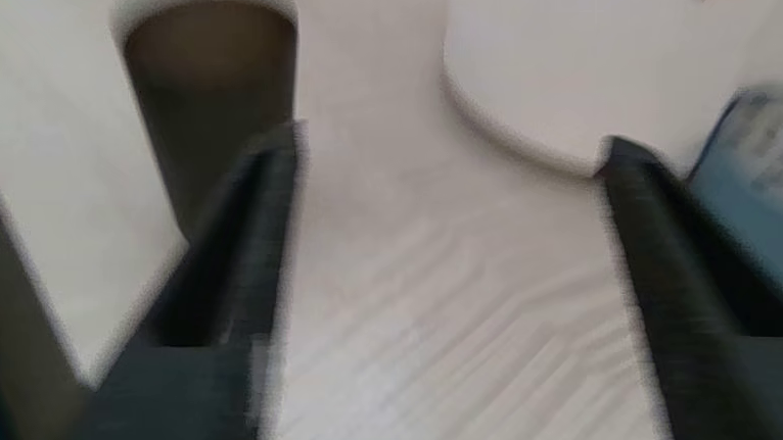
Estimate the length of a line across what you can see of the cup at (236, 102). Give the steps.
Physical size ≈ 7.2 cm
Opposite edges: (148, 131), (293, 84)
Apparent size = √((293 - 148)² + (131 - 84)²) = 152 px
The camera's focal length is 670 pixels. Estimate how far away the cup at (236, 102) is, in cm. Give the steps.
Depth = focal length × physical size / apparent size = 670 × 7.2 / 152 = 31.7 cm
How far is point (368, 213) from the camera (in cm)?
38.9
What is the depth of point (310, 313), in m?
0.335
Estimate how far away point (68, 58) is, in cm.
49.1
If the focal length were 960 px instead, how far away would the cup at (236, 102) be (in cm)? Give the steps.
Depth = focal length × physical size / apparent size = 960 × 7.2 / 152 = 45.5 cm
